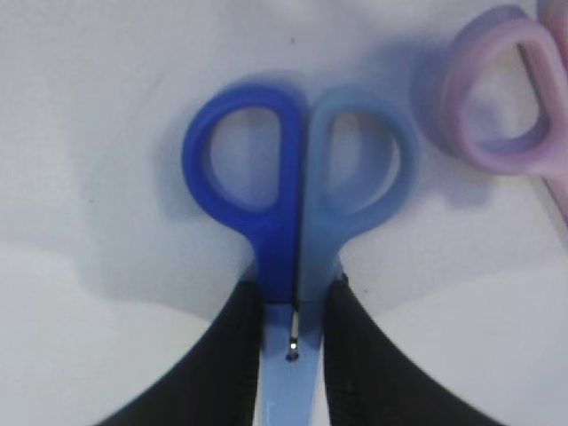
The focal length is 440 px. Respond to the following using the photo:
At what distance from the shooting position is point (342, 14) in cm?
9.3

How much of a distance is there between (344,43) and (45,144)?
72mm

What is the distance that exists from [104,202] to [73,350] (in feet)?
0.169

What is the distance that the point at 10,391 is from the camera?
13.6 cm

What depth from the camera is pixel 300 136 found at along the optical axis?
9.9cm

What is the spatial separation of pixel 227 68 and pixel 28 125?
0.047 meters

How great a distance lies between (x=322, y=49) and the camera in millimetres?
96

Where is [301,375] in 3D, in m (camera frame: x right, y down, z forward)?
(0.005, 0.051, 0.127)

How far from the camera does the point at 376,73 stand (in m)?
0.099

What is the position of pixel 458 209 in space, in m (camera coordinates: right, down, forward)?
(0.046, 0.003, 0.117)

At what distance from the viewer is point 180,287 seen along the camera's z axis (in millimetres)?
122

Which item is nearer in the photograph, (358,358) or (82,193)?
(358,358)

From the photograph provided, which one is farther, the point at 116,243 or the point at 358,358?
the point at 116,243

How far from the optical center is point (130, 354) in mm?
132

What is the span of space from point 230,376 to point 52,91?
7.1cm

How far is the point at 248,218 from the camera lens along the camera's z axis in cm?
10.5

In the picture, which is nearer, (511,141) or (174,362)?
(511,141)

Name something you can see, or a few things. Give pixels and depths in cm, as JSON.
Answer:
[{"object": "blue scissors", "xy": [275, 240], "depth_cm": 10.7}]
